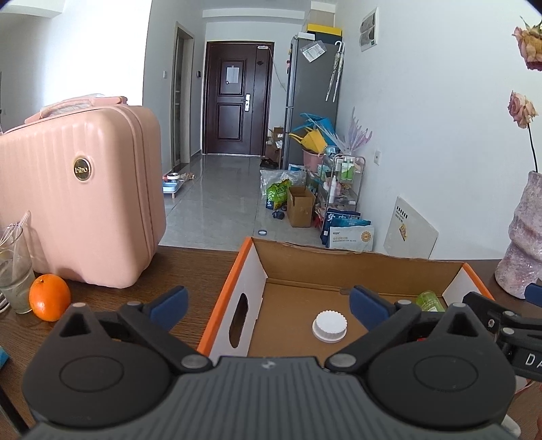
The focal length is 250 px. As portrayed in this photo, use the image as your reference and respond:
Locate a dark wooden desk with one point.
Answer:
(190, 270)

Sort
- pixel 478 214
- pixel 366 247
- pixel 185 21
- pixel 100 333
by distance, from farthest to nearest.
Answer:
pixel 185 21
pixel 366 247
pixel 478 214
pixel 100 333

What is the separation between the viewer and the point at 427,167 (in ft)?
3.259

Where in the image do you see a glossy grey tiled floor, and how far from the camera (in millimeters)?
(220, 200), 2586 millimeters

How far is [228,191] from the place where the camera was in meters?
2.844

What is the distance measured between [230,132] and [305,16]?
2.441 meters

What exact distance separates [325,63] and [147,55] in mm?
1845

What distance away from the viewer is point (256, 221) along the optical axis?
2208 mm

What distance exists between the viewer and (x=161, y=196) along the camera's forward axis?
0.357m

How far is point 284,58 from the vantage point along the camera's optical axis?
3.640 meters

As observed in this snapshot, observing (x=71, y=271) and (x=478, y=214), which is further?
(x=478, y=214)

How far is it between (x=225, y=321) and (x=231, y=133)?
4.459m

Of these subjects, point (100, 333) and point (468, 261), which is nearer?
point (100, 333)

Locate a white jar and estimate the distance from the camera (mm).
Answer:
[329,326], 262 mm

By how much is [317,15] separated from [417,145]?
2.752 metres

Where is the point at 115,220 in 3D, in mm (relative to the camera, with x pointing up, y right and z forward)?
(5, -169, 240)

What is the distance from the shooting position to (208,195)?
106.68 inches

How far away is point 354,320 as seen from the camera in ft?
0.956

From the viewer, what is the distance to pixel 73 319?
6.8 centimetres

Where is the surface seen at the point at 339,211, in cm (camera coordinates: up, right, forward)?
(10.5, 51.8, 181.9)
